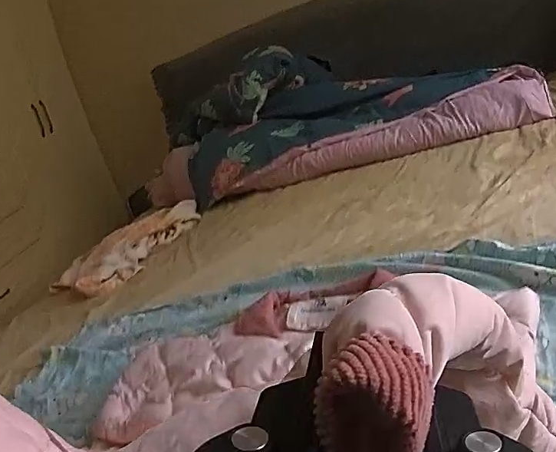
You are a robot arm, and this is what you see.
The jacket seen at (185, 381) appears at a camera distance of fifty-four centimetres.
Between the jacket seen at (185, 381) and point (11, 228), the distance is two hundred twenty-seven centimetres.
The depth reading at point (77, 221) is two hundred seventy-eight centimetres.
